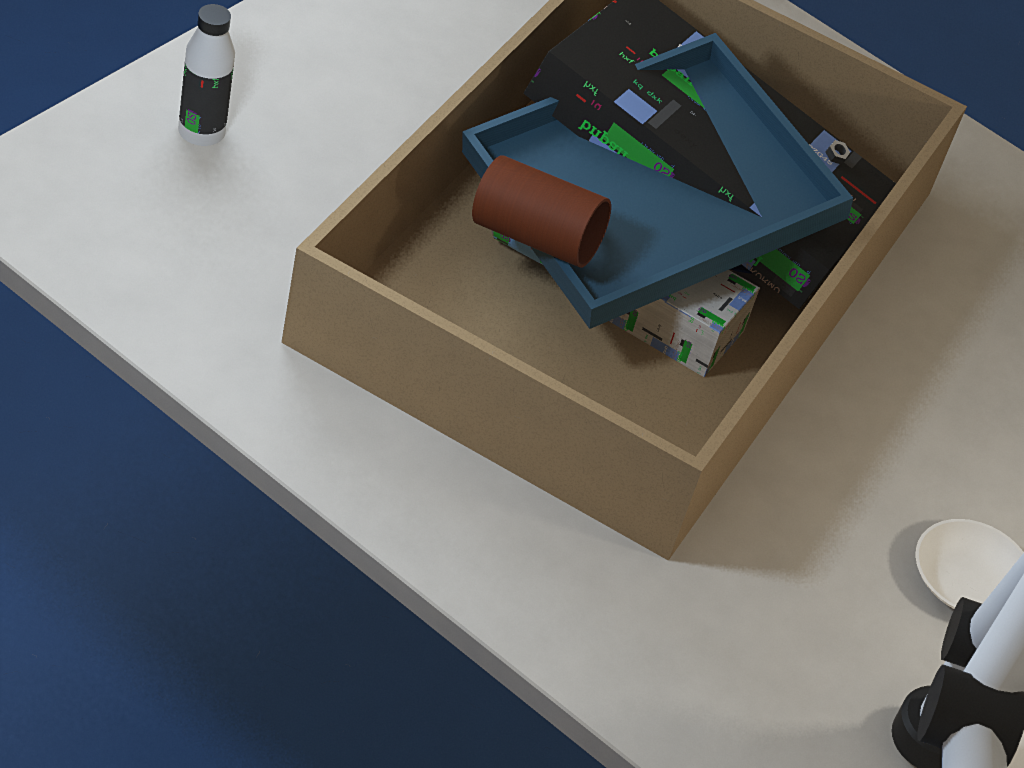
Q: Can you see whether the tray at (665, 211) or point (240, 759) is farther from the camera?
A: point (240, 759)
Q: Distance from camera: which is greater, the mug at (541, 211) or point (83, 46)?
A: point (83, 46)
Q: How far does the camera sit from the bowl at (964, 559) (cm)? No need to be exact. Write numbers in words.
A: two hundred seven centimetres
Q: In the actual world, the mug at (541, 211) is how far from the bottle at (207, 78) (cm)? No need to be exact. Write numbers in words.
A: thirty-six centimetres
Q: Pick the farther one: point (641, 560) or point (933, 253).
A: point (933, 253)
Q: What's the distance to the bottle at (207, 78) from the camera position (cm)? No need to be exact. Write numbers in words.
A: two hundred nineteen centimetres
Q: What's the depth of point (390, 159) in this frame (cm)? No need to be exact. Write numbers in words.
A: two hundred eleven centimetres
